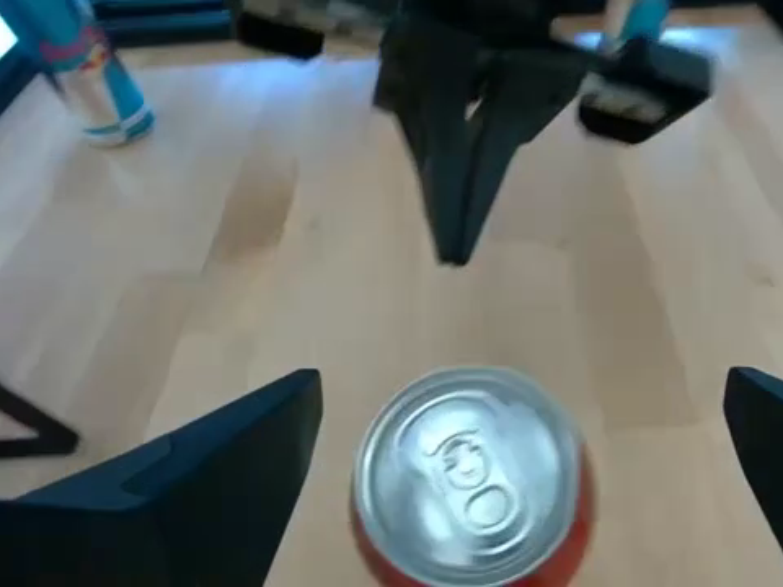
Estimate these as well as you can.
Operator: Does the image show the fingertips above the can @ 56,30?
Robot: no
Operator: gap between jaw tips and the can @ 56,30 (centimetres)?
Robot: roughly 43.1 cm
